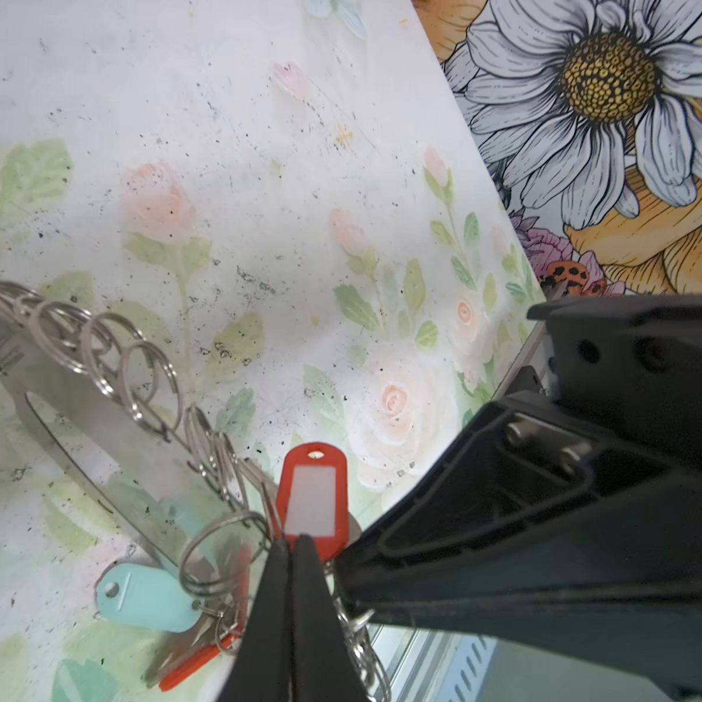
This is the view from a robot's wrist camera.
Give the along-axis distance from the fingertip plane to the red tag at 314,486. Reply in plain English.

The forward distance from the fingertips along the gripper's axis to the red tag at 314,486 is 0.029 meters.

